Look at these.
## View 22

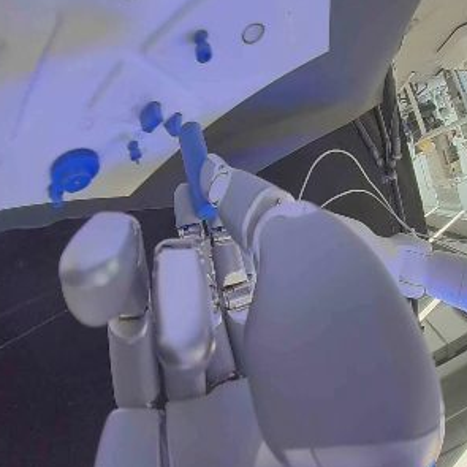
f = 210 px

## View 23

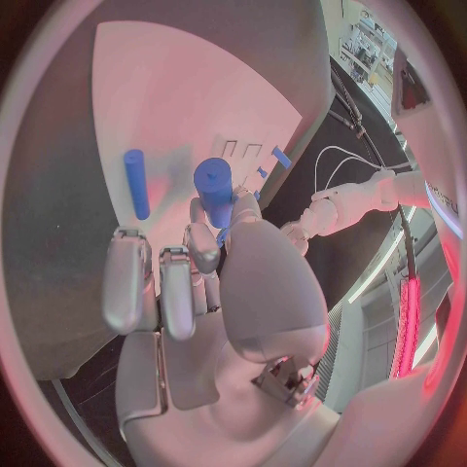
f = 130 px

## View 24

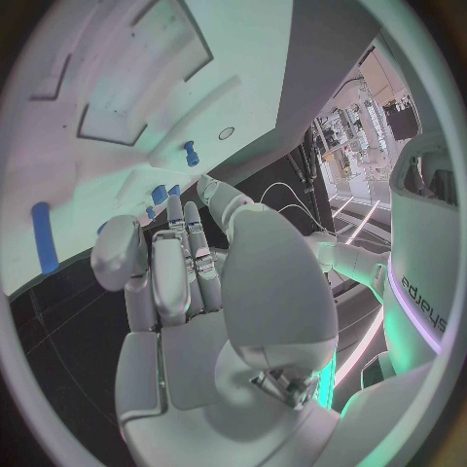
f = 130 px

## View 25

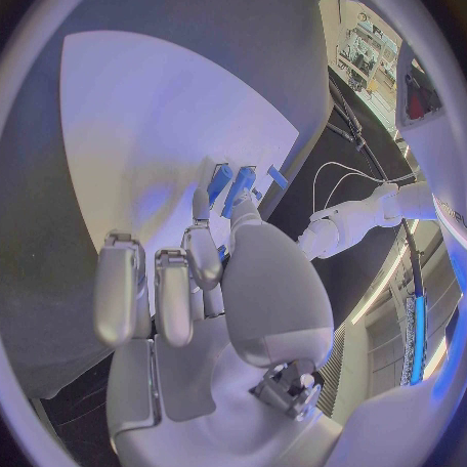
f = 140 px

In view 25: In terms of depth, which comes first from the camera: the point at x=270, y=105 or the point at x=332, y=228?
the point at x=270, y=105
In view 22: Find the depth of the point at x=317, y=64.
about 25.5cm
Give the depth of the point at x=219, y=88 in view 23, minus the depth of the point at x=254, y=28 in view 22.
-7.8cm
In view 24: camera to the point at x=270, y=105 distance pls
about 13.9cm
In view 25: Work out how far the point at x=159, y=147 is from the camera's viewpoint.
about 8.1cm
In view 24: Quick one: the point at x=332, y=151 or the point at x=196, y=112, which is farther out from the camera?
the point at x=332, y=151
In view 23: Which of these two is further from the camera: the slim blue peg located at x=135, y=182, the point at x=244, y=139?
the point at x=244, y=139
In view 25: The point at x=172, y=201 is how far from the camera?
about 12.6cm
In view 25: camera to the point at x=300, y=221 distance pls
about 71.5cm
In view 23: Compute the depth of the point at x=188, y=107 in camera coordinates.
about 8.2cm
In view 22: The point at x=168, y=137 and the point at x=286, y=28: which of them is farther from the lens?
the point at x=168, y=137
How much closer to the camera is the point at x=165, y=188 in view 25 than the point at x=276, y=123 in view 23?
8.3cm
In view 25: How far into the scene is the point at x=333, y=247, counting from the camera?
about 31.7cm
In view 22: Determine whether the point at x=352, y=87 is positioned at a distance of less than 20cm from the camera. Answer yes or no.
no
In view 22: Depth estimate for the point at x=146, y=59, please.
about 15.4cm
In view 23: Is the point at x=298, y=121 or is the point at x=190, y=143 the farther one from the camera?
the point at x=298, y=121
